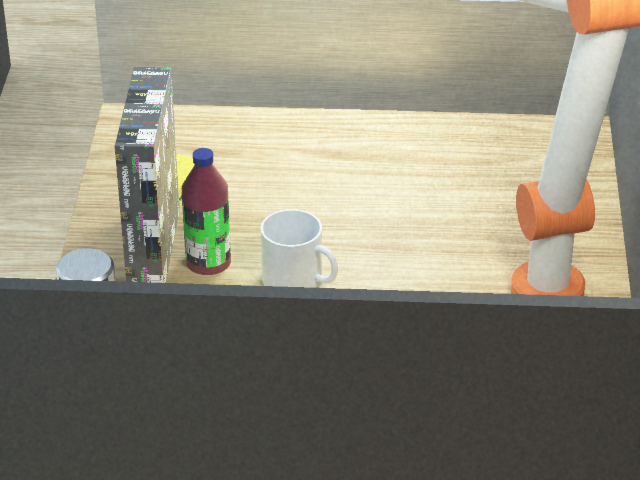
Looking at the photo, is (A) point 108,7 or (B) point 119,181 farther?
(A) point 108,7

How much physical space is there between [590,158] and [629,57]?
0.38 meters

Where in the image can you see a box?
(148, 175)

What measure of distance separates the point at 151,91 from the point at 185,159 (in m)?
0.28

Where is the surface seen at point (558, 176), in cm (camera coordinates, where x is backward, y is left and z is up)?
(-253.1, -32.3, 8.6)

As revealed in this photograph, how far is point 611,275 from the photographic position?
2.77 meters

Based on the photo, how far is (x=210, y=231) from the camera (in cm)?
272.5

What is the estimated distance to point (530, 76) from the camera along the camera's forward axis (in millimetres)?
3145

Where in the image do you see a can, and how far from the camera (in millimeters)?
[86, 266], 2735 millimeters

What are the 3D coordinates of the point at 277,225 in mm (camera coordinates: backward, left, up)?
(-2753, 63, 21)

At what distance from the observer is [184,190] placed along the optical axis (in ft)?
8.87

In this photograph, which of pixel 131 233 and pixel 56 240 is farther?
pixel 56 240

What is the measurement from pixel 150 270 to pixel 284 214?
0.21 metres

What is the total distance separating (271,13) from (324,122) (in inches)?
7.93

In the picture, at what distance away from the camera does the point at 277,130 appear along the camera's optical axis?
10.090 feet

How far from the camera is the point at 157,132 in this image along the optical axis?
2.62 m

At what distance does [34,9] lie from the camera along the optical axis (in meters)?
4.64

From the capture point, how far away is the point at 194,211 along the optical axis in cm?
270.6

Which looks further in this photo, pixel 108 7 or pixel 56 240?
pixel 56 240
